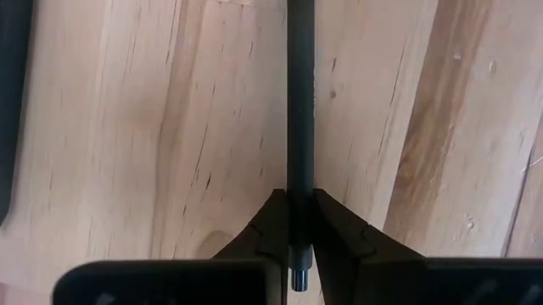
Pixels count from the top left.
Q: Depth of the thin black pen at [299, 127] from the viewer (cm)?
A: approx. 8.9 centimetres
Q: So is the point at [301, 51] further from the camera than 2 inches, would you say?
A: yep
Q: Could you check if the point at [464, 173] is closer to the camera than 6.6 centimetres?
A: nope
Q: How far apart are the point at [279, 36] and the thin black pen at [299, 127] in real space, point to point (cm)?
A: approx. 3.0 centimetres
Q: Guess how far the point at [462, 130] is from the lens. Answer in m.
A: approx. 0.086 metres
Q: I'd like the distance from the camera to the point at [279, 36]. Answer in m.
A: approx. 0.089 metres
